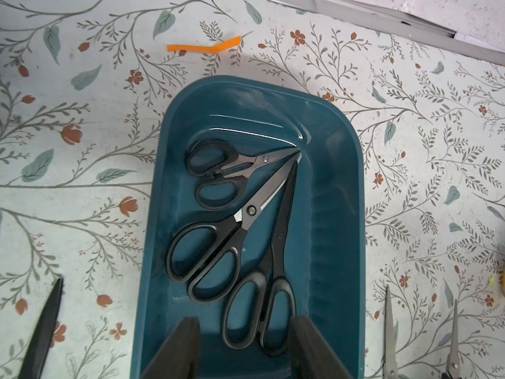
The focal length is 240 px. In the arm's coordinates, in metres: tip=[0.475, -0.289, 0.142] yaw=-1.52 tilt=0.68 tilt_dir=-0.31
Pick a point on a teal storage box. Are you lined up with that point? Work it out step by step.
Teal storage box: at (334, 220)
Spot straight below the gripper: (213, 273)
Error right in the image: about 0.110 m
Error up in the image: about 0.044 m
Image right, in the arm's axes = (cos(yaw), sin(yaw)) = (cos(-1.52), sin(-1.52)) = (0.051, -0.999)
Image up, in the arm's axes = (-sin(yaw), cos(yaw)) = (0.999, 0.051)
Move = error right * image right + error up * image up = 0.110 * (0.051, -0.999) + 0.044 * (0.999, 0.051) = (0.050, -0.108) m
Target = tip + move = (0.475, -0.289) + (0.050, -0.108) = (0.525, -0.397) m
Length of the move = sqrt(0.050^2 + (-0.108)^2) = 0.119 m
Lined up (within 0.02 m)? 0.119 >= 0.02, so no
